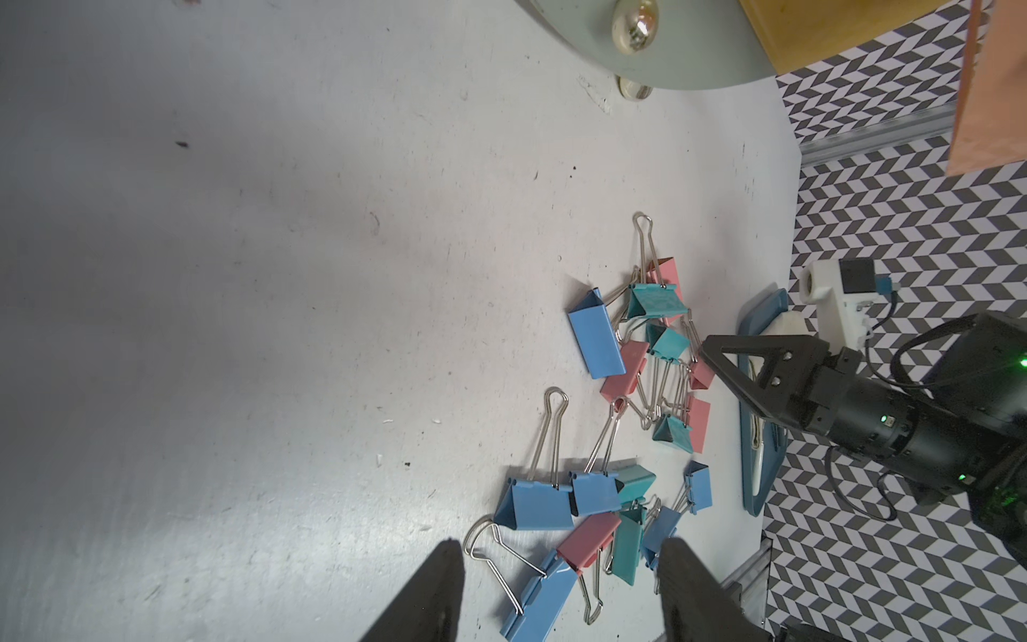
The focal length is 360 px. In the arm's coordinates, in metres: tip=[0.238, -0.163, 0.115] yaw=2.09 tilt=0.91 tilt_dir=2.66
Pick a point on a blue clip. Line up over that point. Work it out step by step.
Blue clip: pixel (590, 319)
Going straight down, the gripper lands at: (385, 459)
Offset right in the picture ≈ 0.127 m
Offset up in the picture ≈ 0.060 m
Picture right, in the arm's axes = (cos(yaw), sin(yaw)) = (cos(2.09), sin(2.09)) = (-0.496, 0.868)
Picture up, in the arm's axes = (-sin(yaw), cos(yaw)) = (-0.868, -0.496)
Move = offset right · picture right + offset up · picture up = 0.127 · (-0.496, 0.868) + 0.060 · (-0.868, -0.496) = (-0.115, 0.080) m
Target = tip + move = (0.238, -0.163) + (-0.115, 0.080) = (0.123, -0.083) m
Distance to move = √((-0.115)² + 0.080²) = 0.140 m
Lined up to begin with (within 0.02 m)? 0.140 ≥ 0.02, so no
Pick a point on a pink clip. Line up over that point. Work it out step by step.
Pink clip: pixel (590, 538)
Going straight down, the gripper lands at: (385, 459)
Offset right in the picture ≈ 0.140 m
Offset up in the picture ≈ -0.085 m
Picture right, in the arm's axes = (cos(yaw), sin(yaw)) = (cos(2.09), sin(2.09)) = (-0.496, 0.868)
Picture up, in the arm's axes = (-sin(yaw), cos(yaw)) = (-0.868, -0.496)
Move = offset right · picture right + offset up · picture up = 0.140 · (-0.496, 0.868) + (-0.085) · (-0.868, -0.496) = (0.004, 0.164) m
Target = tip + move = (0.238, -0.163) + (0.004, 0.164) = (0.242, 0.001) m
Distance to move = √(0.004² + 0.164²) = 0.164 m
Lined up to begin with (within 0.02 m)? 0.164 ≥ 0.02, so no
